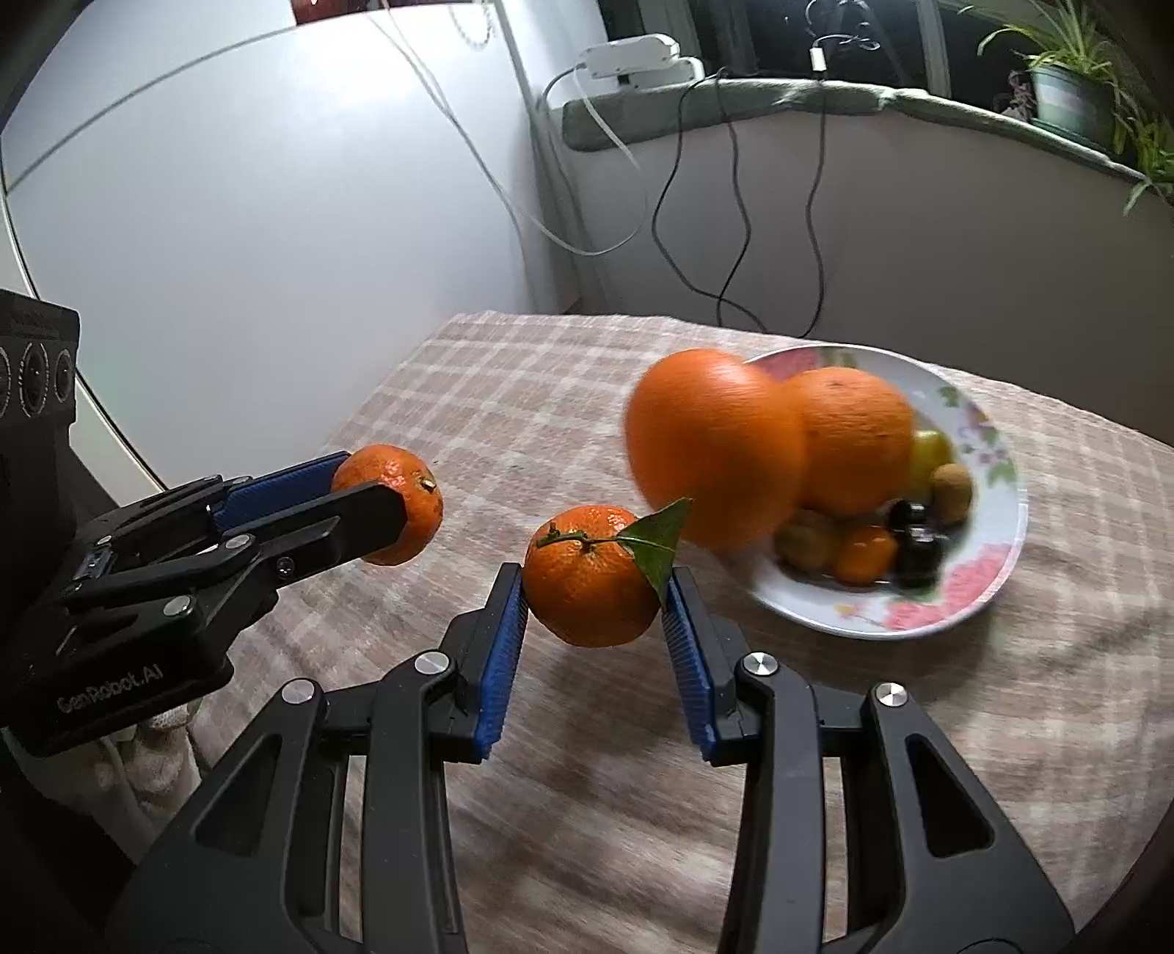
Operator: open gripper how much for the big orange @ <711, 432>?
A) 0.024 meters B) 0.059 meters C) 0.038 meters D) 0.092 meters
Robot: B
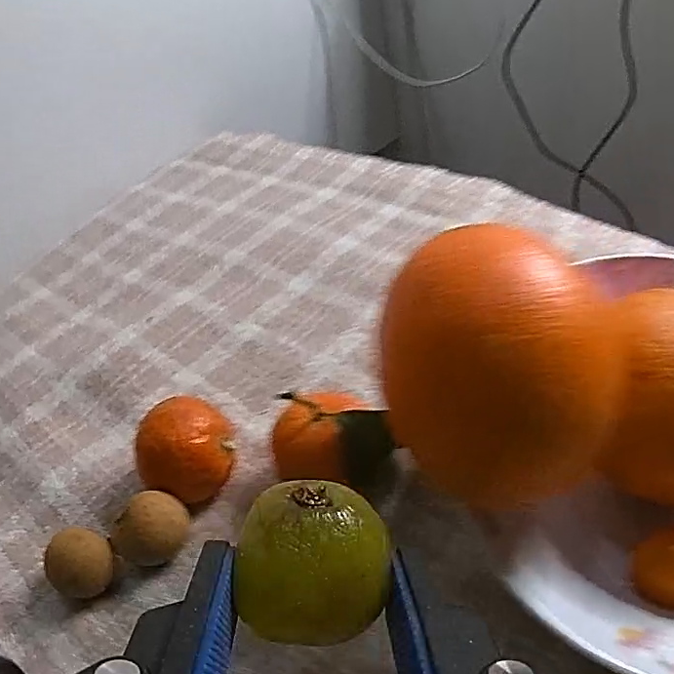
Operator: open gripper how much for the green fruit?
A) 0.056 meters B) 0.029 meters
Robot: B
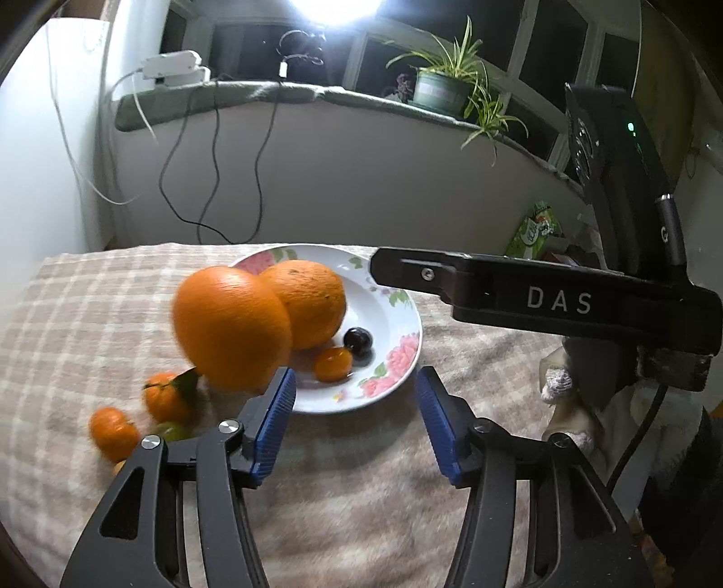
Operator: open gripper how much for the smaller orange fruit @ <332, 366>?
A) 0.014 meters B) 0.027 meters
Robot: B
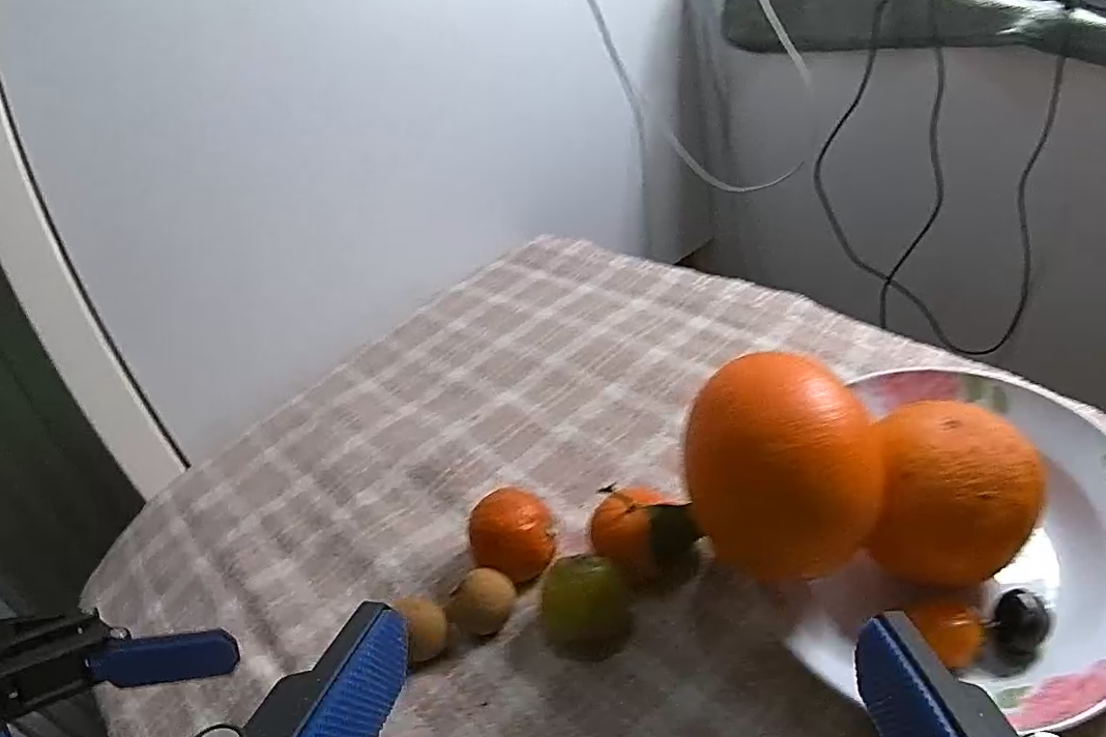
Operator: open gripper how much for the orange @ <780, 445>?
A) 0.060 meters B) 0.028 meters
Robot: A
